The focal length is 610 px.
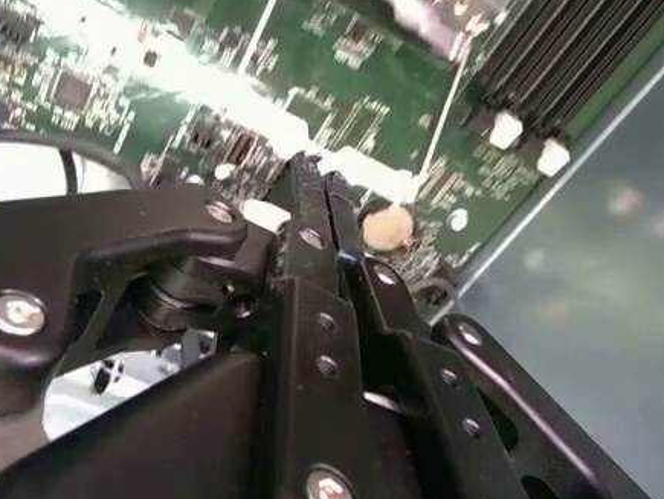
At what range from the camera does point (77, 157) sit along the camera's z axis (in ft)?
0.724

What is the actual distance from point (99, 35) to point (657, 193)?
6.99 inches

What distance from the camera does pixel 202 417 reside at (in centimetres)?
7.1

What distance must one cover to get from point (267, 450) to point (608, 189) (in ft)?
0.567

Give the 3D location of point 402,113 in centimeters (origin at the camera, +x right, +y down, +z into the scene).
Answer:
(2.4, -4.7, 21.1)

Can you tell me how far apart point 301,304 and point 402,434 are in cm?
2.4

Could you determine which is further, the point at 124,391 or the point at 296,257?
the point at 124,391

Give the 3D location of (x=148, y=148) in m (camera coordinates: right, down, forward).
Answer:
(-0.065, -0.036, 0.210)

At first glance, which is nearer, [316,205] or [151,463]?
[151,463]

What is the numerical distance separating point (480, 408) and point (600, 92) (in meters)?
0.157

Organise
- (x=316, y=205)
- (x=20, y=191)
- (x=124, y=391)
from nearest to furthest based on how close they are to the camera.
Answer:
(x=316, y=205), (x=124, y=391), (x=20, y=191)

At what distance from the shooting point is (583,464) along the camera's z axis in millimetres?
100

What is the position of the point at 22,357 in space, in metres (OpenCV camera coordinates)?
(-0.033, 0.012, 0.061)

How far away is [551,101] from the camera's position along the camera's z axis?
0.211m

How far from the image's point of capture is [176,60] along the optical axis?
0.193 meters

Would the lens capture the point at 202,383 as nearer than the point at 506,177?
Yes

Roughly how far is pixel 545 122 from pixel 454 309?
0.080 meters

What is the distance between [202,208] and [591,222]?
0.472 ft

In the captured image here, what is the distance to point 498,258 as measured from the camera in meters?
0.239

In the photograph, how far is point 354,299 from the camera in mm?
122

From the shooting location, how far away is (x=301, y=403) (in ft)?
0.240

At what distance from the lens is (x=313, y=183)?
0.498 feet

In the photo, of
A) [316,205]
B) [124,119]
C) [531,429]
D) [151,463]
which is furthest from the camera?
[124,119]
